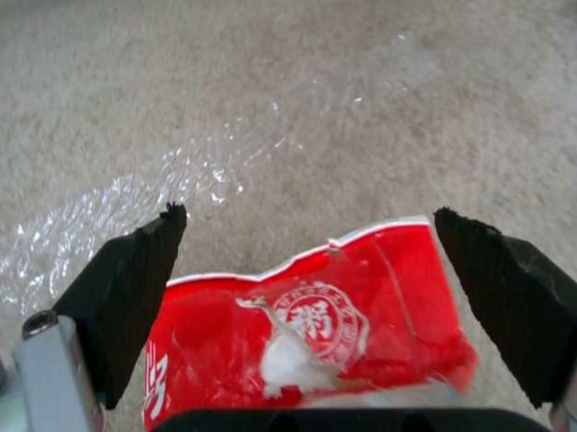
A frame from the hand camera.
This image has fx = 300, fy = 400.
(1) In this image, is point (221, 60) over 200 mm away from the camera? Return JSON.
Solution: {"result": true}
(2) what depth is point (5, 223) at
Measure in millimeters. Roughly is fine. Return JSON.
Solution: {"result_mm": 181}
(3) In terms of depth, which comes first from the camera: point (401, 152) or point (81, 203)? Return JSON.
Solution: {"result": "point (81, 203)"}
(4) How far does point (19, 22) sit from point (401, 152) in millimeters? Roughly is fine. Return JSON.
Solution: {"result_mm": 314}
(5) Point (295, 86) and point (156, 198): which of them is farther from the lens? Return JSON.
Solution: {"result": "point (295, 86)"}
